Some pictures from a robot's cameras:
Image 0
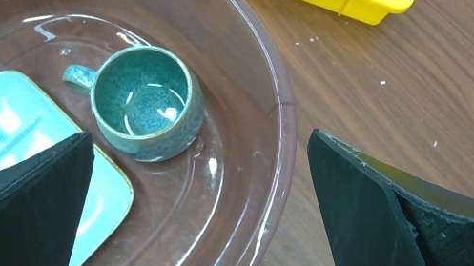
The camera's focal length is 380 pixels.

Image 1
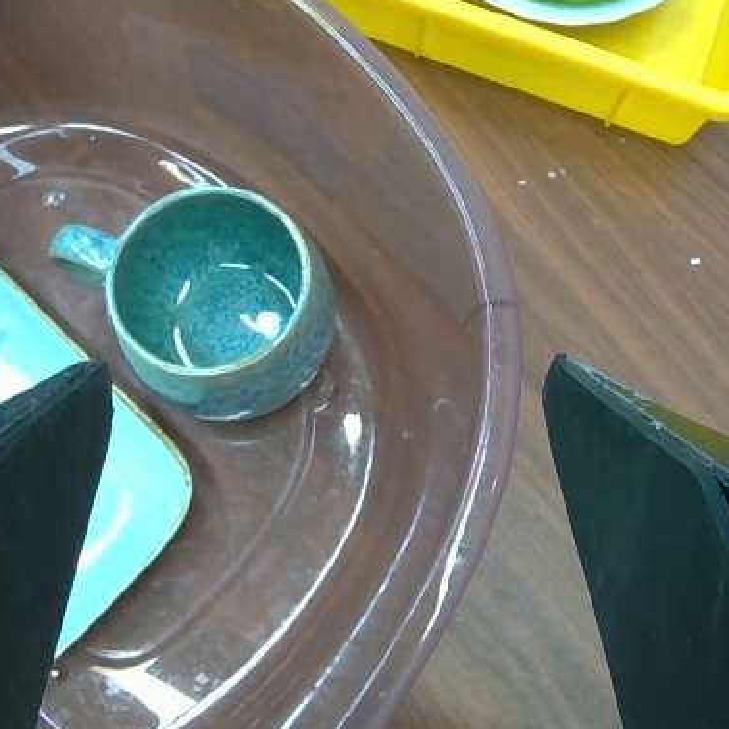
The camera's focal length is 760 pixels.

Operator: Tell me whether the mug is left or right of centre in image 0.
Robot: left
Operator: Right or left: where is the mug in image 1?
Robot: left
